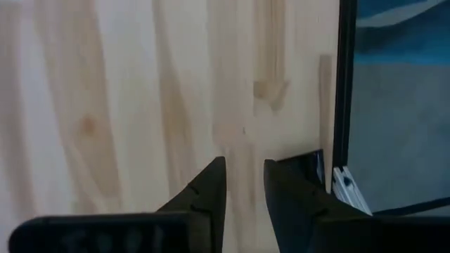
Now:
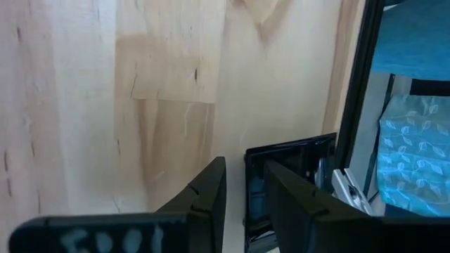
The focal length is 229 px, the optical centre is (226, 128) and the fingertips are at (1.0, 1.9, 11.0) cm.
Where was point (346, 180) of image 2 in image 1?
[344, 175]
